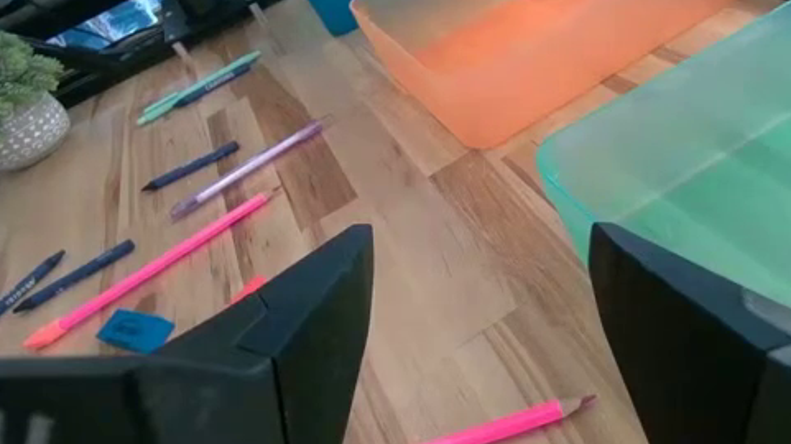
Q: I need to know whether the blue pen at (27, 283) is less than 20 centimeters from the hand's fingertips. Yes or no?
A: no
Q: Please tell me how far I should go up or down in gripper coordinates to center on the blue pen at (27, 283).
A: down: 17.5 centimeters
